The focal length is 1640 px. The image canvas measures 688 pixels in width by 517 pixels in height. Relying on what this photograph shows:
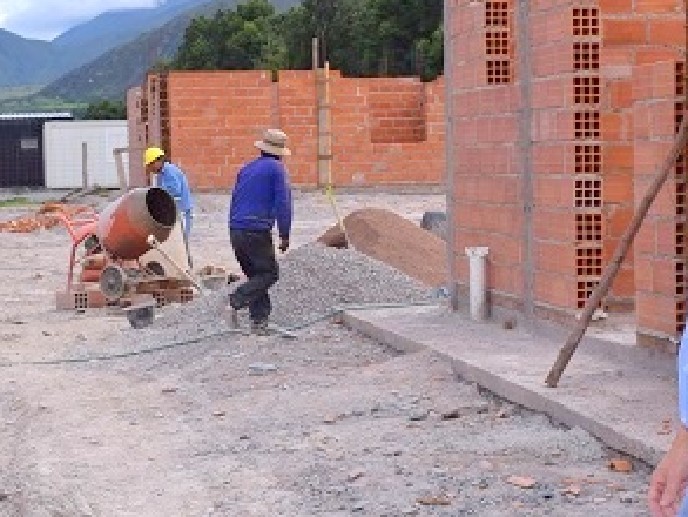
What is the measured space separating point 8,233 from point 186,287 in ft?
43.5

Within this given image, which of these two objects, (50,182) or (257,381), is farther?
(50,182)

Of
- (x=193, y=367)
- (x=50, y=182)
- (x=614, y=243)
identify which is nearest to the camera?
(x=614, y=243)

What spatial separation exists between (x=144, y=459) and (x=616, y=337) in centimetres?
292

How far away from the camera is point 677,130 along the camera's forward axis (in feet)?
29.2

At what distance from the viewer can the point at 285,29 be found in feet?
198

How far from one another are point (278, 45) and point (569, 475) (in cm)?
5149

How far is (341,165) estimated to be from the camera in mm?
34122

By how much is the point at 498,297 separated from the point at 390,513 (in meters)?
4.72

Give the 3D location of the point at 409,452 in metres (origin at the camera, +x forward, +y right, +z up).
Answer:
(8.40, 0.34, -0.99)

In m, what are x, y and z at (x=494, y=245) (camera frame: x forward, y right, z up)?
(11.76, 1.08, 0.09)

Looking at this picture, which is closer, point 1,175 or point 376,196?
point 376,196

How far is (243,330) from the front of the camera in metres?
13.4

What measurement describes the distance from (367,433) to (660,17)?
344cm

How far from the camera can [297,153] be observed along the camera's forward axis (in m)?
33.6

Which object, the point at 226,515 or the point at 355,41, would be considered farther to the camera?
the point at 355,41

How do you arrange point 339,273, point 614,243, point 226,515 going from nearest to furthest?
point 226,515 → point 614,243 → point 339,273

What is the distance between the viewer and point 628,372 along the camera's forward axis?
9.29 m

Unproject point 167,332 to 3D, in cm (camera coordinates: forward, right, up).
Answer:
(1398, -149, -63)

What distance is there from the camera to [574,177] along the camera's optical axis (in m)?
10.2

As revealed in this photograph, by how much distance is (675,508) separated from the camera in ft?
11.3

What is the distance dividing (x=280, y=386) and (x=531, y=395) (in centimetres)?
267

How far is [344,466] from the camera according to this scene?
8299 mm
